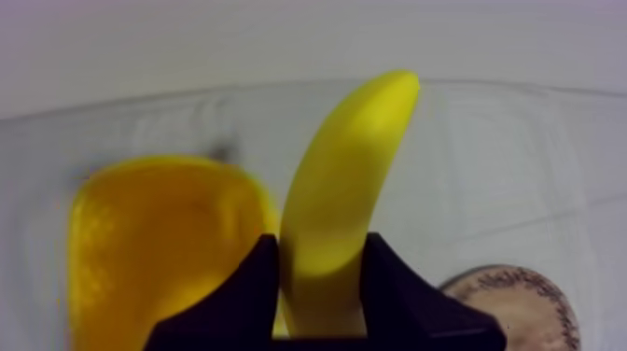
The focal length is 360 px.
Operator: Which sits in front relative to the camera, pixel (587, 27) or pixel (566, 204)?
Robot: pixel (587, 27)
Operator: camera to pixel (592, 134) distance pls
Answer in millimetres. Digits only.
Robot: 494
Operator: Could you estimate how far pixel (82, 38) is from the camera? Answer in millimetres. Digits only.
Robot: 308
Operator: Which is nearer to the camera, would you say: pixel (207, 108) or pixel (221, 36)?
Robot: pixel (221, 36)
Operator: Q: distance between pixel (221, 36) and pixel (207, 108)? Answer in millimetres. Digits only.
Robot: 111
Operator: Give the 3D distance separating pixel (592, 134) and pixel (82, 38). Answer in millimetres. Digits only.
Robot: 769
Operator: From the camera, how far is pixel (605, 200)? Answer in millimetres. Digits only.
Robot: 457
